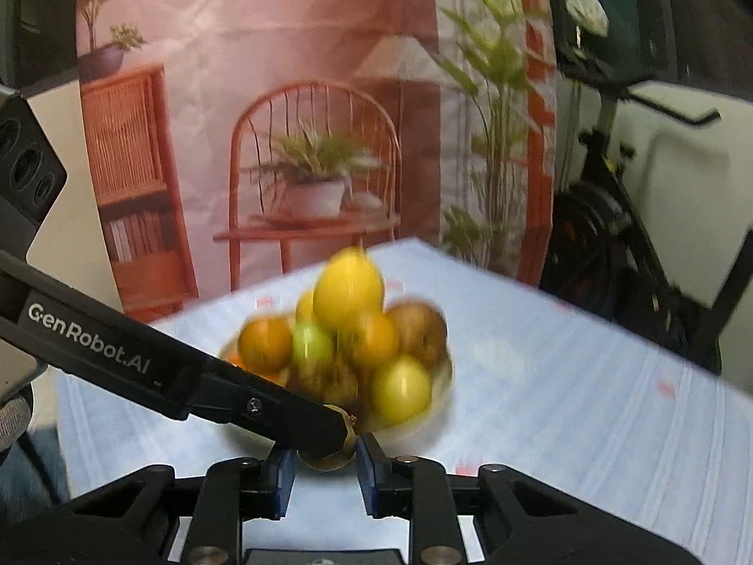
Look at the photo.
Q1. With the gripper opened to 30 mm, will the lemon at <351, 286> fit between the fingers?
[A] Yes
[B] No
A1. B

Q2. Which of the exercise bike at <603, 265> and the lemon at <351, 286> is at the greater distance from the camera?
[A] the lemon
[B] the exercise bike
A2. B

Q3. depth from camera for the small orange at <265, 342>
[A] 1189 mm
[B] 277 mm
[C] 2464 mm
[D] 574 mm
A3. B

